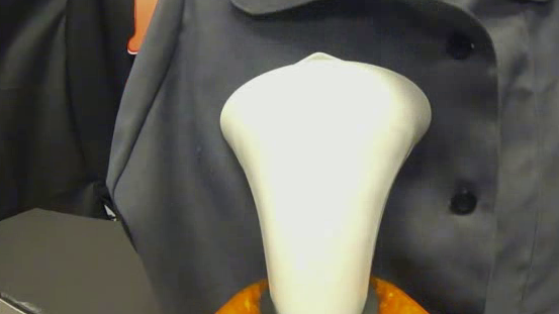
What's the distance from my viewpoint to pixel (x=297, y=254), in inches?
4.6 inches
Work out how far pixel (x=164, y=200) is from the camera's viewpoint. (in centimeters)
18.2 centimeters
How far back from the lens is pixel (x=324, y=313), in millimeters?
105 millimeters
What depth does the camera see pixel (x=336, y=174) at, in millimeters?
124 millimeters
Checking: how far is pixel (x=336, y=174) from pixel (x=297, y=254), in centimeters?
3.8 centimeters
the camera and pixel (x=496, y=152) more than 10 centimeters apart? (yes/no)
Yes
